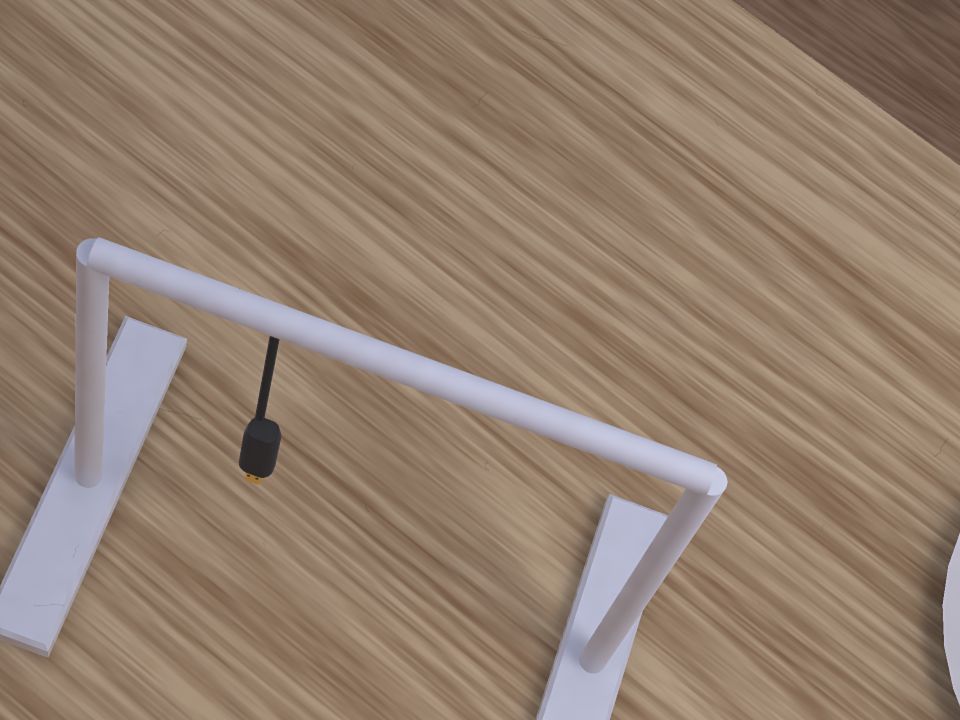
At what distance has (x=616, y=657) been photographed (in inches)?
37.64

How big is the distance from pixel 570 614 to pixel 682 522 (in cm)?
17.6

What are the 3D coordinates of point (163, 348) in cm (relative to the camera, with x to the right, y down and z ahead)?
(-14.3, -0.5, 98.6)

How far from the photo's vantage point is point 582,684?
3.109 feet

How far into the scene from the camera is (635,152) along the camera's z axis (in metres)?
1.091

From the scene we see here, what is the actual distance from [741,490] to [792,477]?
27mm

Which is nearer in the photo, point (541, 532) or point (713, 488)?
point (713, 488)

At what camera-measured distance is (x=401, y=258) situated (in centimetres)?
104.1

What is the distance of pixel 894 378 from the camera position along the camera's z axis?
1058 mm

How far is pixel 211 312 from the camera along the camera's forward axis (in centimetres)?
77.5

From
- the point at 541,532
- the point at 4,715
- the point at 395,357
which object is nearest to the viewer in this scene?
the point at 395,357

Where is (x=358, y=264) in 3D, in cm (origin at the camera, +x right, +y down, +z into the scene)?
(-5.8, -4.5, 103.6)

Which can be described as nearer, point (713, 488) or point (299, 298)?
point (713, 488)

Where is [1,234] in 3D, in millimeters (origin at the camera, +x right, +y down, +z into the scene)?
(-222, -58, 1011)

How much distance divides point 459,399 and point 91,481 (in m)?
0.238

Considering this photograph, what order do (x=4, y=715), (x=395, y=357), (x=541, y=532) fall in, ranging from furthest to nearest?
(x=541, y=532)
(x=4, y=715)
(x=395, y=357)

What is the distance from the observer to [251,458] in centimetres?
85.9

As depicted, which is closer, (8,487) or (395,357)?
(395,357)

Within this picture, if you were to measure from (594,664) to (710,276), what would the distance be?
0.729ft

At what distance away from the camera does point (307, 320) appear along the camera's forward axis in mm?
773

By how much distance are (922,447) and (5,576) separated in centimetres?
43.2

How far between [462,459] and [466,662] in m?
0.097

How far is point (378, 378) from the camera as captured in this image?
1011 mm
